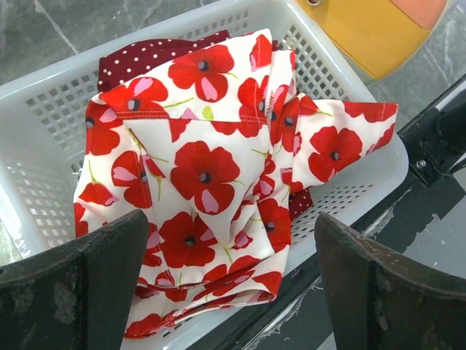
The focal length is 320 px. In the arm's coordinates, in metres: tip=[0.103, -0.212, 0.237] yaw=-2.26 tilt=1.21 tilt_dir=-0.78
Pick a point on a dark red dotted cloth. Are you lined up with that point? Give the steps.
Dark red dotted cloth: pixel (145, 55)
Where the gripper would land if lowered straight down: (196, 250)
Offset right in the image ≈ -0.061 m
Offset up in the image ≈ 0.165 m
Image right, in the arm's axes = (cos(yaw), sin(yaw)) = (cos(-2.26), sin(-2.26)) = (-0.636, -0.772)
Image up, in the arm's axes = (-sin(yaw), cos(yaw)) = (0.772, -0.636)
Move = offset right * image right + offset up * image up = -0.061 * (-0.636, -0.772) + 0.165 * (0.772, -0.636) = (0.166, -0.058) m
Target = tip + move = (0.103, -0.212) + (0.166, -0.058) = (0.269, -0.270) m
Distance to move = sqrt(0.166^2 + (-0.058)^2) = 0.176 m
Lined up (within 0.02 m)? 0.176 >= 0.02, so no
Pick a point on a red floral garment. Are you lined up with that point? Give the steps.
Red floral garment: pixel (199, 177)
Where the gripper would land if lowered straight down: (196, 250)
Offset right in the image ≈ -0.005 m
Offset up in the image ≈ 0.056 m
Image right, in the arm's axes = (cos(yaw), sin(yaw)) = (cos(-2.26), sin(-2.26)) = (-0.636, -0.772)
Image up, in the arm's axes = (-sin(yaw), cos(yaw)) = (0.772, -0.636)
Move = offset right * image right + offset up * image up = -0.005 * (-0.636, -0.772) + 0.056 * (0.772, -0.636) = (0.046, -0.032) m
Target = tip + move = (0.103, -0.212) + (0.046, -0.032) = (0.149, -0.244) m
Distance to move = sqrt(0.046^2 + (-0.032)^2) = 0.056 m
Lined up (within 0.02 m)? 0.056 >= 0.02, so no
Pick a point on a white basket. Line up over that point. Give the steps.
White basket: pixel (25, 119)
Where the gripper would land if lowered straight down: (196, 250)
Offset right in the image ≈ -0.163 m
Offset up in the image ≈ 0.111 m
Image right, in the arm's axes = (cos(yaw), sin(yaw)) = (cos(-2.26), sin(-2.26)) = (-0.636, -0.772)
Image up, in the arm's axes = (-sin(yaw), cos(yaw)) = (0.772, -0.636)
Move = offset right * image right + offset up * image up = -0.163 * (-0.636, -0.772) + 0.111 * (0.772, -0.636) = (0.189, 0.055) m
Target = tip + move = (0.103, -0.212) + (0.189, 0.055) = (0.292, -0.157) m
Distance to move = sqrt(0.189^2 + 0.055^2) = 0.197 m
Lined up to begin with (within 0.02 m)? 0.197 >= 0.02, so no
